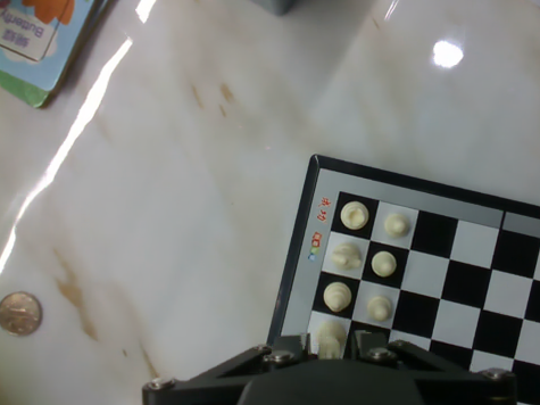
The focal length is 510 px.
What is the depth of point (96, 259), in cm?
29.5
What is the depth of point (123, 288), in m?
0.29
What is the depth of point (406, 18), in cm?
29.6
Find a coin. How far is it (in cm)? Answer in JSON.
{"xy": [18, 310], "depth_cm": 29.4}
